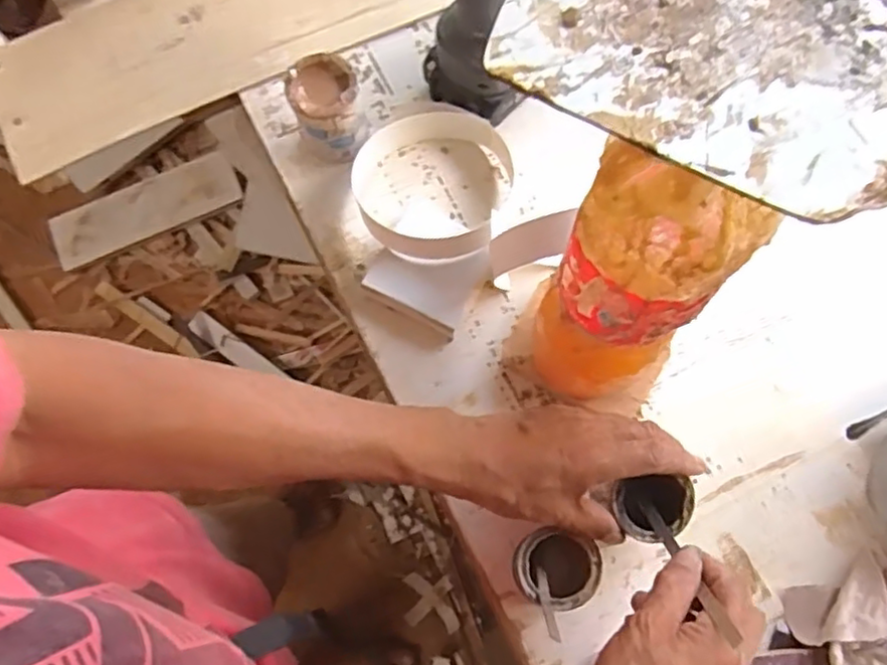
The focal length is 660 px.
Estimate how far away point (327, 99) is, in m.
0.488
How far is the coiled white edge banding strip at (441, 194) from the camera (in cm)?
51.4
